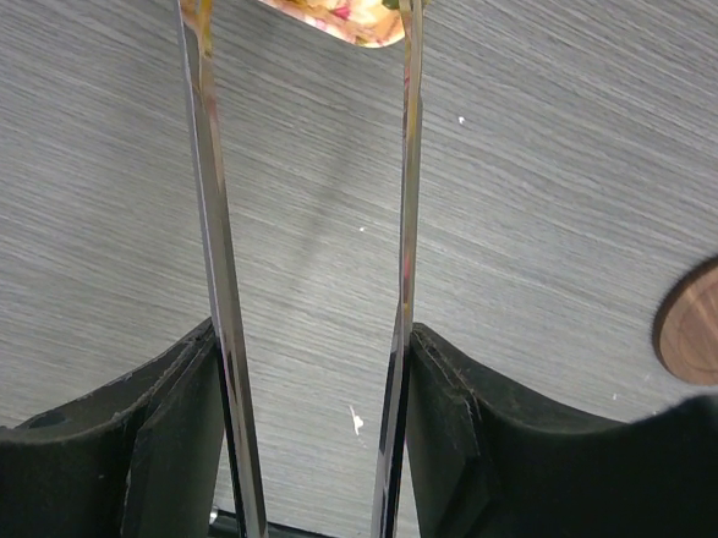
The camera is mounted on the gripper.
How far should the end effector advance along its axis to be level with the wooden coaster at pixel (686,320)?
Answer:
Estimated 7.5 cm.
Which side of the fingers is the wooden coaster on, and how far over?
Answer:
Approximately 21.8 cm right.
